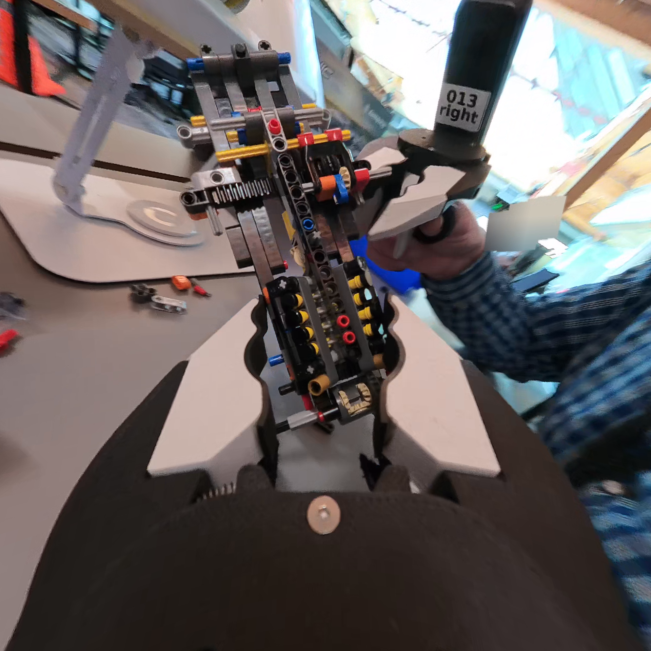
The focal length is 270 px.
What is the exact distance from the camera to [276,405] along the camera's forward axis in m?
0.202

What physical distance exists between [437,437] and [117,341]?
0.194 metres

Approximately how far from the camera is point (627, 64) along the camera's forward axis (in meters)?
3.101

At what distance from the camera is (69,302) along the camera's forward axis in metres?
0.177

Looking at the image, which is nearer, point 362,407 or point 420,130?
point 362,407

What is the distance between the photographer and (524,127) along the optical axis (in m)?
4.225

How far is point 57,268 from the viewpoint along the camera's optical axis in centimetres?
18.7

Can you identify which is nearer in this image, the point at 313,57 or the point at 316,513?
the point at 316,513

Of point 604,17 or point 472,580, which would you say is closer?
point 472,580

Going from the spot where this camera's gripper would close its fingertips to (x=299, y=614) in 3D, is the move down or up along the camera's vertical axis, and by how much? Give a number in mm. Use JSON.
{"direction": "down", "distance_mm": 56}

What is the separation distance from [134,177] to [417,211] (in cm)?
35.7

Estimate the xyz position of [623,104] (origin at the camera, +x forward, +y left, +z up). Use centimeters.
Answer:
(338.5, -369.2, 274.2)

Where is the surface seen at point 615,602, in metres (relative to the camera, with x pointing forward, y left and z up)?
(0.043, -0.045, -0.043)

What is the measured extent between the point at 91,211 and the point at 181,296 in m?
0.110

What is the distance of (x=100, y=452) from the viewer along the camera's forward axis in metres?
0.063

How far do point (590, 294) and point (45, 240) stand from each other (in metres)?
0.540

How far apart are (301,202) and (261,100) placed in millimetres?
72

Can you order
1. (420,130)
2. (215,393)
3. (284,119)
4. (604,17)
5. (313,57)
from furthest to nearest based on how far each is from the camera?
1. (604,17)
2. (313,57)
3. (420,130)
4. (284,119)
5. (215,393)

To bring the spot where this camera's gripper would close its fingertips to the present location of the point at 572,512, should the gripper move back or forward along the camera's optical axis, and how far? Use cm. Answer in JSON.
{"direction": "back", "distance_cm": 9.9}

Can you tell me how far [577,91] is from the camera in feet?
12.185

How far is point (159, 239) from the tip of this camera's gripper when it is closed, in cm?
20.3

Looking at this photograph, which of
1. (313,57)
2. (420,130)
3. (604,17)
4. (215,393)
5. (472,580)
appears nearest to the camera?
(472,580)

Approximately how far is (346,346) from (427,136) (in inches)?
8.37

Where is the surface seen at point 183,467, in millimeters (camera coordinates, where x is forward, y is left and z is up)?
(61, 31, -31)

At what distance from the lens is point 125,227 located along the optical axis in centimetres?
25.5

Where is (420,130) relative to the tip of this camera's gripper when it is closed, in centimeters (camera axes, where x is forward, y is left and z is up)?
(8.9, -8.4, 15.6)

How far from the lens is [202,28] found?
154 millimetres
